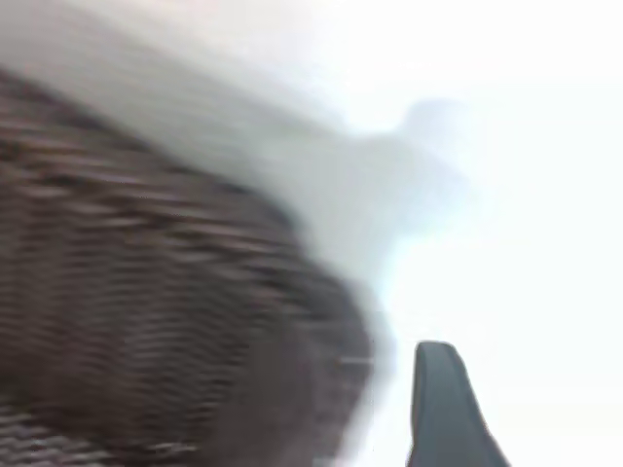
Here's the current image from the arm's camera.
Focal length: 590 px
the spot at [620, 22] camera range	22 centimeters
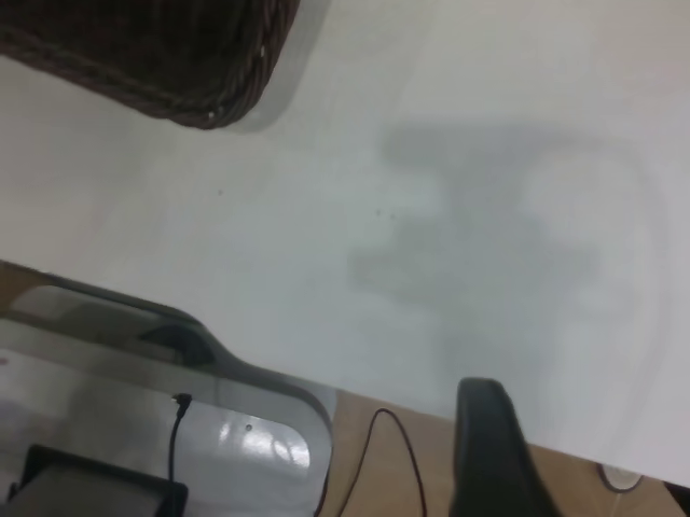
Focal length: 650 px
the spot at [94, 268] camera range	45 centimeters
